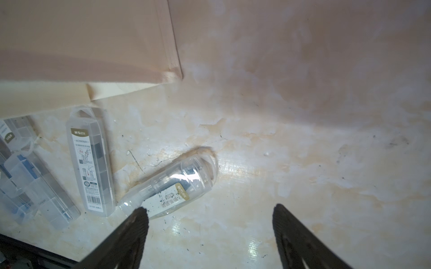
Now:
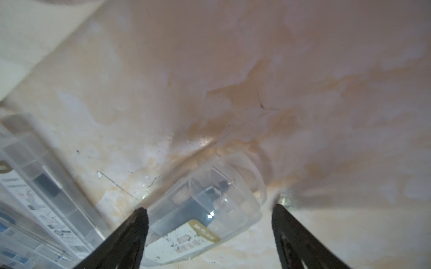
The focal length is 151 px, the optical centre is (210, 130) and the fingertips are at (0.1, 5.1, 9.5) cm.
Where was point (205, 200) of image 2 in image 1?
[187, 174]
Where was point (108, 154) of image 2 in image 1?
[140, 141]
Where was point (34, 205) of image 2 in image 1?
[84, 160]
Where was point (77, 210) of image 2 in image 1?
[106, 171]
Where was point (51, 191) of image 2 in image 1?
[99, 154]
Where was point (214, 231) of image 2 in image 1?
[187, 192]
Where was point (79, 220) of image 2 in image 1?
[105, 178]
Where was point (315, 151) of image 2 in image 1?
[240, 162]
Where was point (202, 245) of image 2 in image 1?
[178, 201]
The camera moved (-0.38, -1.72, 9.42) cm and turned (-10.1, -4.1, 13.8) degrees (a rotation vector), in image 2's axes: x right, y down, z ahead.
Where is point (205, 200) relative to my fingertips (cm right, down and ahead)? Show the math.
In image 1: (187, 174)
Lens distortion: small
Without the rotation = (187, 174) rotated by (10.1, 4.1, -13.8) degrees = (206, 149)
Disparity in y = 149 − 200 = -51 px
Pixels from centre = 149 − 130 = 19 px
Depth = (focal length × move down − pixels from centre × move ahead) ÷ disparity = (151 × (-1.72) − 19 × 9.42) ÷ (-51) = (-259.72 − 178.98) ÷ (-51) = -438.7 ÷ (-51) = 8.6 cm
Right of the camera ≈ -0.3 cm
Down from the camera ≈ 3.7 cm
Offset = (right, down, depth) − fingertips = (-0.3, 3.7, 8.6) − (0.1, 5.1, 9.5) = (-0.4, -1.4, -0.9) cm
If I closed now, would that point be between the fingertips? maybe
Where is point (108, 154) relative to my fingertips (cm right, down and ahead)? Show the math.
In image 1: (140, 141)
Lens distortion: small
Without the rotation = (140, 141) rotated by (10.1, 4.1, -13.8) degrees = (154, 129)
Disparity in x = 154 − 108 = 46 px
Pixels from centre = 154 − 210 = -56 px
Depth = (focal length × move right − pixels from centre × move ahead) ÷ disparity = (151 × (-0.38) − (-56) × 9.42) ÷ 46 = (-57.38 − (-527.52)) ÷ 46 = 470.14 ÷ 46 = 10.2 cm
Right of the camera = (x − centre x) × depth ÷ focal length = (108 − 210) × 10.2 ÷ 151 = -6.9 cm
Down from the camera = (y − centre y) × depth ÷ focal length = (154 − 130) × 10.2 ÷ 151 = 1.6 cm
Offset = (right, down, depth) − fingertips = (-6.9, 1.6, 10.2) − (0.1, 5.1, 9.5) = (-7.0, -3.5, 0.7) cm
If I closed now, would that point be between the fingertips? no
